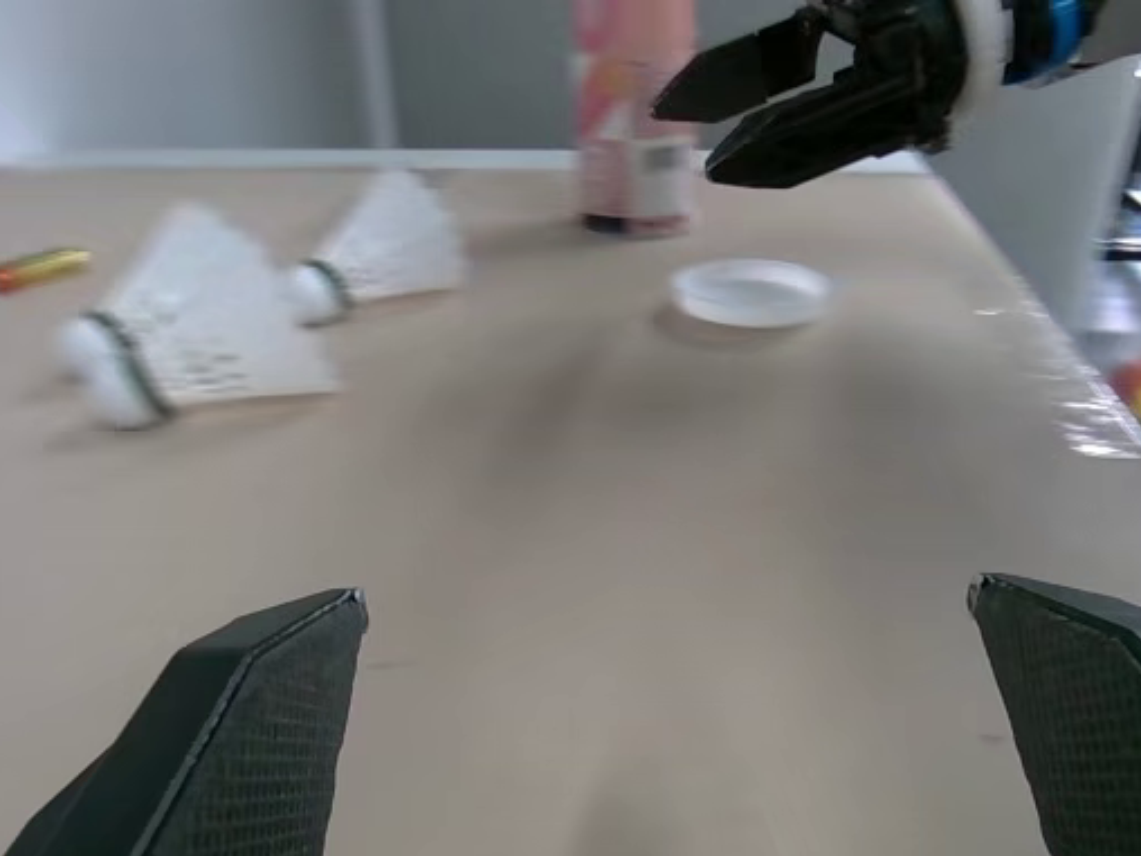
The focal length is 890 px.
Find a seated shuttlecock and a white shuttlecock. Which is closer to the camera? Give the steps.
Seated shuttlecock: at (400, 246), depth ≈ 41.5 cm
White shuttlecock: at (196, 326), depth ≈ 32.7 cm
Compare the depths: 32.7 < 41.5
Closer to the camera: white shuttlecock
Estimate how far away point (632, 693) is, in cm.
19.7
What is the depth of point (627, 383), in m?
0.35
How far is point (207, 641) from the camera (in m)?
0.08
